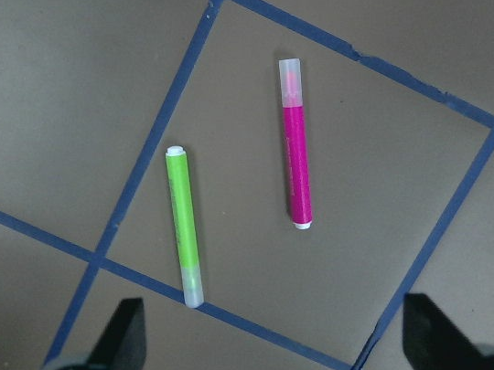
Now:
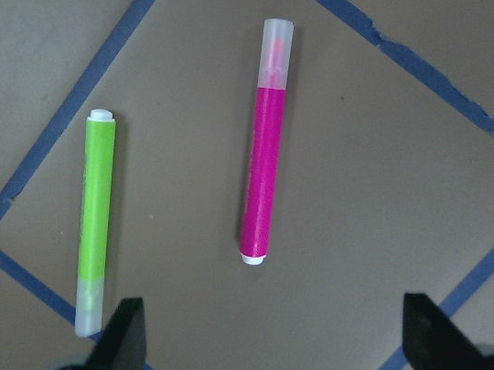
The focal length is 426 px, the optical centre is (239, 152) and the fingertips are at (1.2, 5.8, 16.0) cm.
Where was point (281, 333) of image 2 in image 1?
[331, 272]
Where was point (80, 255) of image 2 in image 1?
[180, 251]
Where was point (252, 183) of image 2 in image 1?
[294, 173]
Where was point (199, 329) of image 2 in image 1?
[273, 283]
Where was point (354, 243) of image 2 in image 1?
[369, 198]
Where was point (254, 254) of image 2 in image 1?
[304, 221]
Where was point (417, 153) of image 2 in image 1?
[399, 128]
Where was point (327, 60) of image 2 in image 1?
[325, 78]
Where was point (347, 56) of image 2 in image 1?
[338, 72]
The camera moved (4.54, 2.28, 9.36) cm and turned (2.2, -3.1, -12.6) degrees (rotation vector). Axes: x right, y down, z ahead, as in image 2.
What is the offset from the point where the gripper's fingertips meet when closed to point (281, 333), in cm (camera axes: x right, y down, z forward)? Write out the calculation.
In image 1: (331, 272)
Lens distortion: small
With the camera's turn undone = (331, 272) rotated by (-2.2, 3.1, 12.6) degrees = (325, 312)
Shift in x = 325 - 281 = 44 px
Pixels from centre = 325 - 239 = 86 px
Depth = (focal length * move right - pixels from centre * move ahead) / shift = (426 * 4.54 - 86 * 9.36) / 44 = (1934.04 - 804.96) / 44 = 1129.08 / 44 = 25.7 cm
Right of the camera = (x - centre x) * depth / focal length = (281 - 239) * 25.7 / 426 = 2.5 cm
Down from the camera = (y - centre y) * depth / focal length = (333 - 152) * 25.7 / 426 = 10.9 cm
From the fingertips = (right, down, depth) - fingertips = (2.5, 10.9, 25.7) - (1.2, 5.8, 16.0) = (1.3, 5.1, 9.7) cm
Between the fingers? no
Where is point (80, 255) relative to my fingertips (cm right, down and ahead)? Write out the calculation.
In image 1: (180, 251)
Lens distortion: small
With the camera's turn undone = (180, 251) rotated by (-2.2, 3.1, 12.6) degrees = (181, 255)
Shift in x = 181 - 80 = 101 px
Pixels from centre = 181 - 239 = -58 px
Depth = (focal length * move right - pixels from centre * move ahead) / shift = (426 * 4.54 - (-58) * 9.36) / 101 = (1934.04 - (-542.88)) / 101 = 2476.92 / 101 = 24.5 cm
Right of the camera = (x - centre x) * depth / focal length = (80 - 239) * 24.5 / 426 = -9.1 cm
Down from the camera = (y - centre y) * depth / focal length = (255 - 152) * 24.5 / 426 = 5.9 cm
From the fingertips = (right, down, depth) - fingertips = (-9.1, 5.9, 24.5) - (1.2, 5.8, 16.0) = (-10.3, 0.1, 8.5) cm
Between the fingers? no
